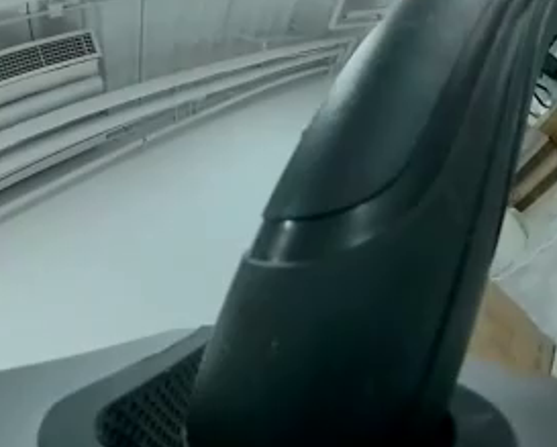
<question>Which lies at a shorter distance from the camera: the spot at pixel <553, 252> or the spot at pixel <209, 92>?</question>
<answer>the spot at pixel <553, 252></answer>
<question>Could you check if the spot at pixel <535, 194> is closer to the camera than 3 meters? True or false?</question>
<answer>true</answer>
<question>Camera-to-spot at pixel <78, 184> range? Round it.</question>
<answer>1.8 meters</answer>
<question>Which one is more in the foreground, the spot at pixel <103, 331> or the spot at pixel <225, 150>?</question>
<answer>the spot at pixel <103, 331></answer>
<question>depth from camera for the spot at pixel <29, 31>
Round it.</question>
<answer>1.2 meters</answer>
